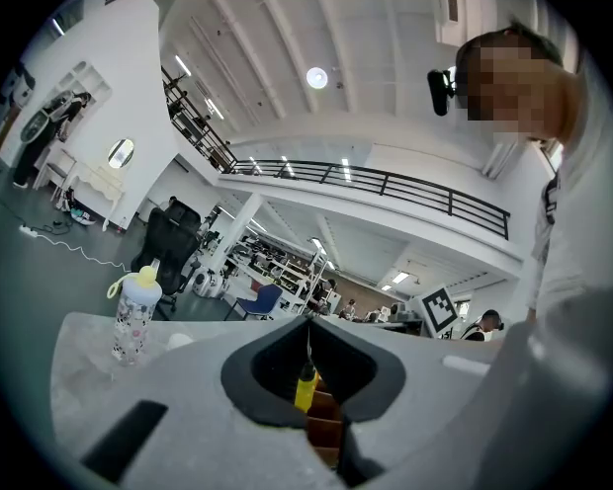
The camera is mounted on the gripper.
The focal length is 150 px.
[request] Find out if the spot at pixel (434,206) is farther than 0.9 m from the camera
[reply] Yep.
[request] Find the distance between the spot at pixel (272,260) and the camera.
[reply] 2.66 m.
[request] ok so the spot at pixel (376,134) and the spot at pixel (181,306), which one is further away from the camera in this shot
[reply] The spot at pixel (376,134).
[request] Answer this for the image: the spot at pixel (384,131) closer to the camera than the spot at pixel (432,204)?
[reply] Nope.
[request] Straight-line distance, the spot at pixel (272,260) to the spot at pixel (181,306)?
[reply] 1.61 m.
